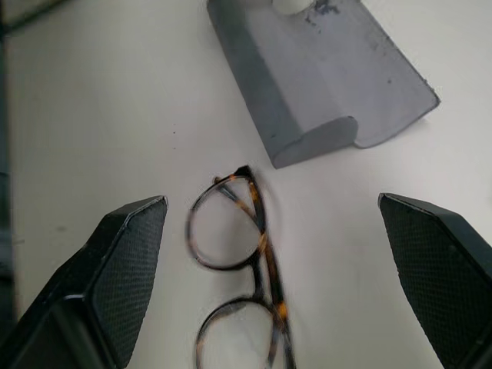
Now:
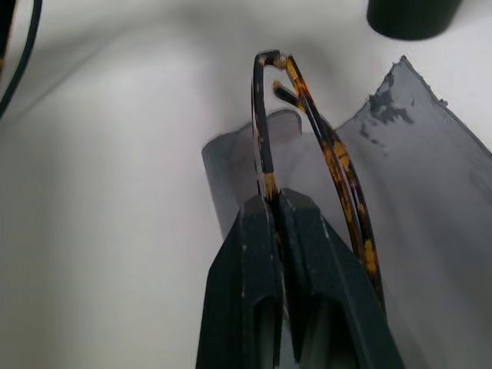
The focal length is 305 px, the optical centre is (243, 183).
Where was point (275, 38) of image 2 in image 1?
out of view
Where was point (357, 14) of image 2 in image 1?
out of view
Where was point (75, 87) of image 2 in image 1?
out of view
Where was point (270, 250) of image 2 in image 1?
on the gripper
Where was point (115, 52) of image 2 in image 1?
out of view
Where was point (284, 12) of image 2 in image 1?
out of view
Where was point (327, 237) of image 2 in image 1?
on the gripper
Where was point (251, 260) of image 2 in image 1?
on the gripper
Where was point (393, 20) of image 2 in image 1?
out of view
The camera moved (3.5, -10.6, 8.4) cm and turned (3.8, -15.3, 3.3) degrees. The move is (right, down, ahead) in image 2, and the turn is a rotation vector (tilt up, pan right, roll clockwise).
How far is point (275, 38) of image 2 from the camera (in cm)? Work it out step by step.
Match in image 1: out of view, so can't triangulate
Depth ≈ 23.3 cm
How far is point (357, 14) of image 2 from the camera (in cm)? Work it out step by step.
Match in image 1: out of view, so can't triangulate
Depth ≈ 23.8 cm
